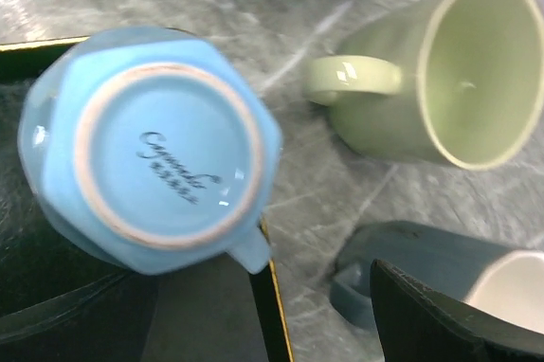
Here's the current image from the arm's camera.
Because of the mug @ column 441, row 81, which side of the frame is the risky lane, right or left?
right

If the handle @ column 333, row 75 and the mug were towed in a line straight toward the camera, would the handle be in front?
yes

Held up as a printed transparency and seen from its printed side, which side of the mug would the handle be on, left or right?
left

Would the camera flash's light be weaker by the time it reached the mug than at the handle?
yes

